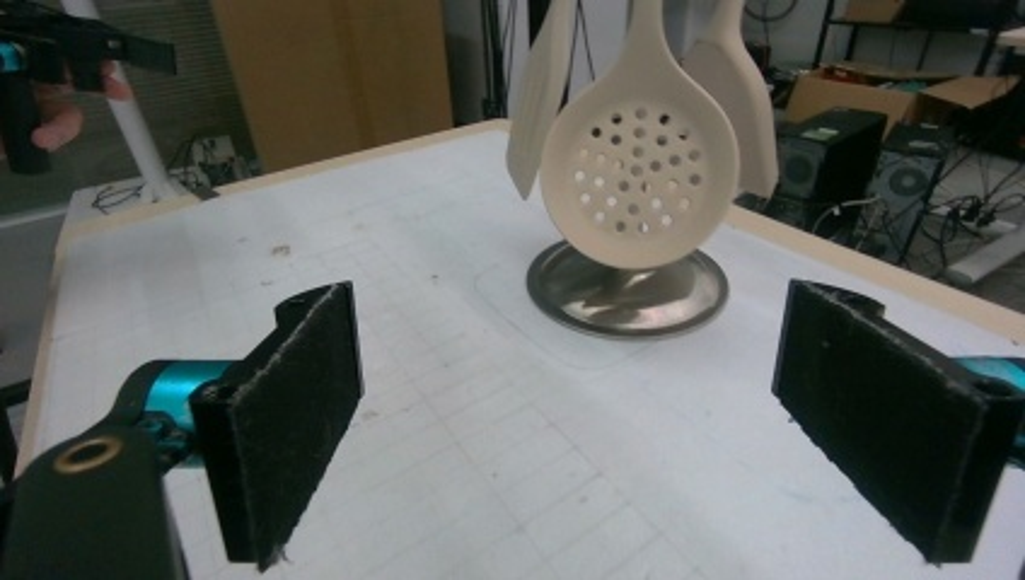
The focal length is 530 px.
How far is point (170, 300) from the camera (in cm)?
40.9
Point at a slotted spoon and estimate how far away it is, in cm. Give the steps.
Position in the image: (639, 163)
Opposite edges: (578, 99), (732, 199)
Size in the image = sqrt((732 - 578)^2 + (199 - 99)^2) = 184 px
True size: about 9.9 cm
Depth = focal length * true size / size in the image = 530 * 9.9 / 184 = 28.5 cm
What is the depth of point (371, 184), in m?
0.587
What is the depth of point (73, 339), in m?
0.375
